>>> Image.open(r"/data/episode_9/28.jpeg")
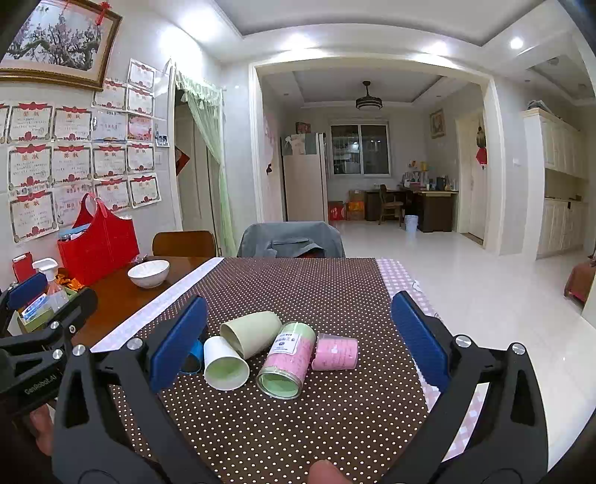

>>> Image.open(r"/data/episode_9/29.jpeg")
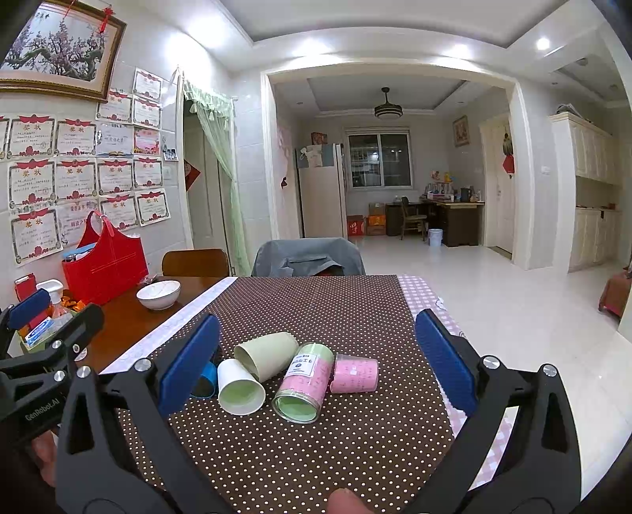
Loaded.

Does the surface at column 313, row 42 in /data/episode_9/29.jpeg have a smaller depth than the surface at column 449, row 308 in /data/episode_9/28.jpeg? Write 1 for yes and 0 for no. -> 0
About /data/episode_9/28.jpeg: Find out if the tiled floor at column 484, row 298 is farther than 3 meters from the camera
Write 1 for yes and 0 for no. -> 0
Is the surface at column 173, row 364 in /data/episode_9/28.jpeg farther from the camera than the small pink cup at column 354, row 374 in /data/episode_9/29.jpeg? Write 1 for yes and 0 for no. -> 0
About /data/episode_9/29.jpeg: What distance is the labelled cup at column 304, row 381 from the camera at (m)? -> About 0.30 meters
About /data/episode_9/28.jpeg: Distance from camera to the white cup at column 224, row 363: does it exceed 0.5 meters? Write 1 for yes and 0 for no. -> 0
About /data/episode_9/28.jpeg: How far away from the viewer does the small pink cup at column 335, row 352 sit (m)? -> About 0.32 meters
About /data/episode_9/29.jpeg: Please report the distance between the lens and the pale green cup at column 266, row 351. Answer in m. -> About 0.38 meters
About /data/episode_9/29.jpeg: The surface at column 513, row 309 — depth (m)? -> About 1.57 meters
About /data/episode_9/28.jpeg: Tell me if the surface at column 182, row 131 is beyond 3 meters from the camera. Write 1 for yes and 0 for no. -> 0
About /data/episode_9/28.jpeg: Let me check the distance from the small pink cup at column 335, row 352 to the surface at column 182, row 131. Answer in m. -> About 2.66 meters
